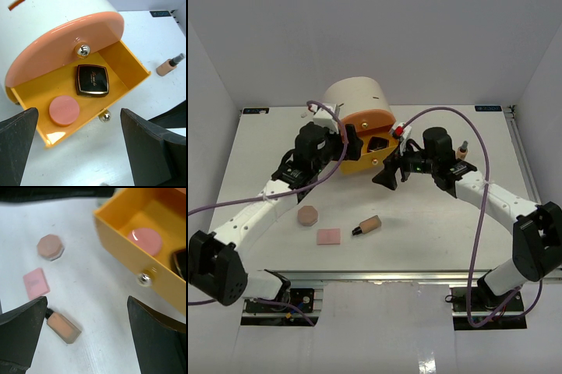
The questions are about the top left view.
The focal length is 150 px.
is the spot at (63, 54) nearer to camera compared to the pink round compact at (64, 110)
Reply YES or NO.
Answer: YES
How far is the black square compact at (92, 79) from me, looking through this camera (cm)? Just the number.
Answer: 30.7
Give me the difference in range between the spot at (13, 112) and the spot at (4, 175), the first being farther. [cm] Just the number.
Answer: 26.4
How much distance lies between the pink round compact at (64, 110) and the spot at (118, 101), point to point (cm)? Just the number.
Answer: 21.5
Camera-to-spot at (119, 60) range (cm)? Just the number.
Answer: 32.2
